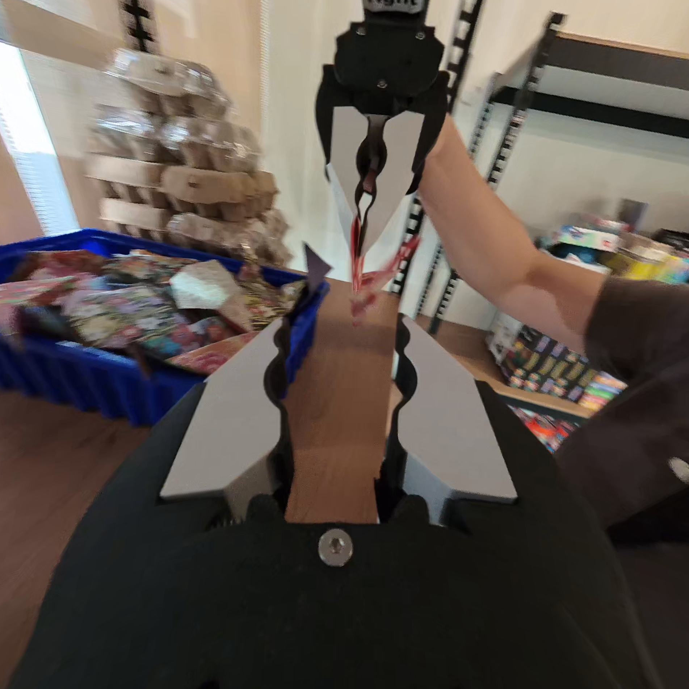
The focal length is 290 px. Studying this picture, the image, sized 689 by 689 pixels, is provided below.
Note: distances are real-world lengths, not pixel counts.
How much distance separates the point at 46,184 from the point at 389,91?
59.0cm

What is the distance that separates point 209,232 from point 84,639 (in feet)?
1.83

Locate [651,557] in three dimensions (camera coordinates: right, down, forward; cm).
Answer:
(25.8, 17.9, 24.5)

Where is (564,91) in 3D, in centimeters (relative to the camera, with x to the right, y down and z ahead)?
(80.5, -93.0, 106.5)

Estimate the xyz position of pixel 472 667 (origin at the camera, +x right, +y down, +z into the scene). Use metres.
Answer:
(0.017, 0.043, 0.039)

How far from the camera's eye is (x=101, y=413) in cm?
30.7

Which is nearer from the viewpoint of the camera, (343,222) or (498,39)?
(343,222)

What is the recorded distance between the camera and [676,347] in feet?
0.98

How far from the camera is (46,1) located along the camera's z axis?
422mm

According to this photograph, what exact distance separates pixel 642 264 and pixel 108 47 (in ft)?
5.14

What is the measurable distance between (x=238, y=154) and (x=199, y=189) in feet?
0.28

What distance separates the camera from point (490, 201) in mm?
336

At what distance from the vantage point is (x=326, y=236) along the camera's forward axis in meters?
1.72

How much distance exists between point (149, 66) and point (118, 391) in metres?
0.50

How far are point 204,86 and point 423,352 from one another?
58.8cm

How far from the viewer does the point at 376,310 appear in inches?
25.09

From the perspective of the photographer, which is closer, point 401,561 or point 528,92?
point 401,561

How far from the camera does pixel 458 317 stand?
183.0 cm

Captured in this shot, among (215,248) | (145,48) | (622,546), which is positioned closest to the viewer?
(622,546)

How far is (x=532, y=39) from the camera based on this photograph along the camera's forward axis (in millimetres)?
1143

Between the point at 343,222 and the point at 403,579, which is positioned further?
the point at 343,222

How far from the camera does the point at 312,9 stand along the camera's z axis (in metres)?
1.20

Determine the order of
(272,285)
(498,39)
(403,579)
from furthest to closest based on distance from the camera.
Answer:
(498,39), (272,285), (403,579)
